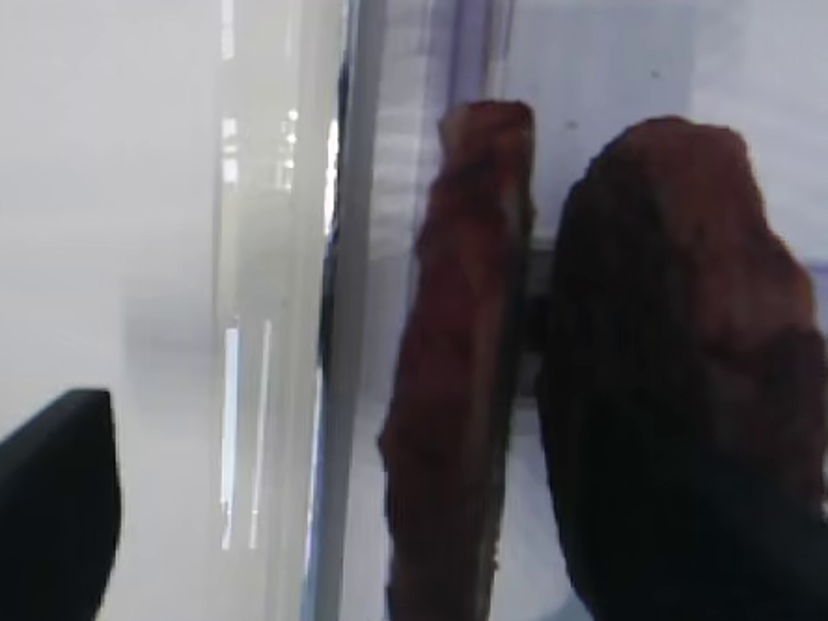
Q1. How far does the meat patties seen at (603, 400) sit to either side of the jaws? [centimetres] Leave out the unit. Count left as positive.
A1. -3.2

